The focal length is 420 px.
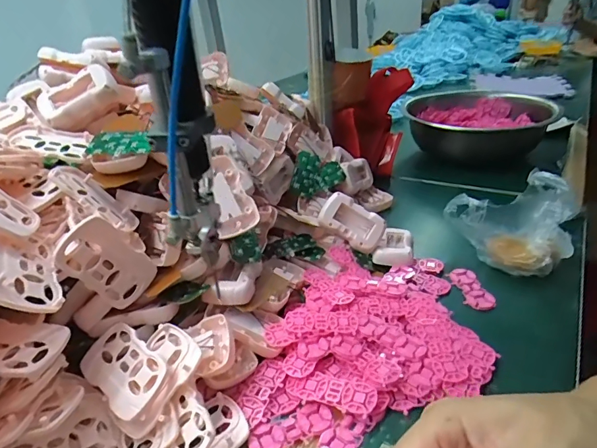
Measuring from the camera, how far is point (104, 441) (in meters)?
0.352

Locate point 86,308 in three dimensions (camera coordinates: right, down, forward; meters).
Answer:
(-0.204, 0.081, 0.401)

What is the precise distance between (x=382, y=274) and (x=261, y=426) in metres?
0.263

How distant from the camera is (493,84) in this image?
1606mm

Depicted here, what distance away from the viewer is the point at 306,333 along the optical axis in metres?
0.432

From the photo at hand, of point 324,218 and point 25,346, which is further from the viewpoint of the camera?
point 324,218

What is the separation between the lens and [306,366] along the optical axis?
409mm

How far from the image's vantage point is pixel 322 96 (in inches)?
27.52

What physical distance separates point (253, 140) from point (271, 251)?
0.163 meters

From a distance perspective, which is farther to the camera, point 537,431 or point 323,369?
point 323,369

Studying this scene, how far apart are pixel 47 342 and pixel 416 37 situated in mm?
2079

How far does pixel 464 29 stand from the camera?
207.2cm

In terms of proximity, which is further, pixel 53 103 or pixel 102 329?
pixel 53 103

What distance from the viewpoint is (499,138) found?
0.793 m

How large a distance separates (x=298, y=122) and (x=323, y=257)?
0.765ft

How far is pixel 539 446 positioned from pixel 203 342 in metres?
0.294

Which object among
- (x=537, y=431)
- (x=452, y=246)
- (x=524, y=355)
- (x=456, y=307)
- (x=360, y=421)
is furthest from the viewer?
(x=452, y=246)

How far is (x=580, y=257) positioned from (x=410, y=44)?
1602mm

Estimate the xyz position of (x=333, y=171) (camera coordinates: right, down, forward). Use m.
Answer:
(0.057, -0.084, 0.669)

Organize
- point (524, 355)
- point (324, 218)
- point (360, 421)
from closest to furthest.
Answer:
point (360, 421) → point (524, 355) → point (324, 218)

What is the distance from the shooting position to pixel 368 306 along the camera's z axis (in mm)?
473

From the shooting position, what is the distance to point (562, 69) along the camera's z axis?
1907 millimetres

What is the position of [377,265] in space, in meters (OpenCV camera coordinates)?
(0.107, 0.056, 0.566)
